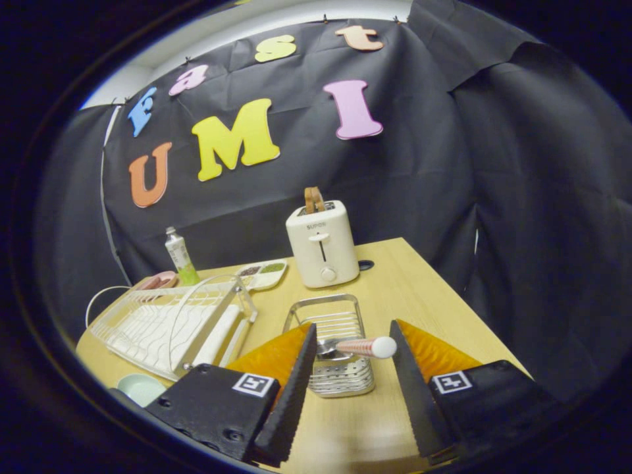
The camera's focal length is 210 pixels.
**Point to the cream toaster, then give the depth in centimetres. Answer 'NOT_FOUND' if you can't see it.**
column 322, row 245, 38.6 cm

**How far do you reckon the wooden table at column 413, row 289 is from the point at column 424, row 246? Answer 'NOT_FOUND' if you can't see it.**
45.2 cm

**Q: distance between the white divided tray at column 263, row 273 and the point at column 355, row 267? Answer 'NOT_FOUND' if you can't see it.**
26.1 cm

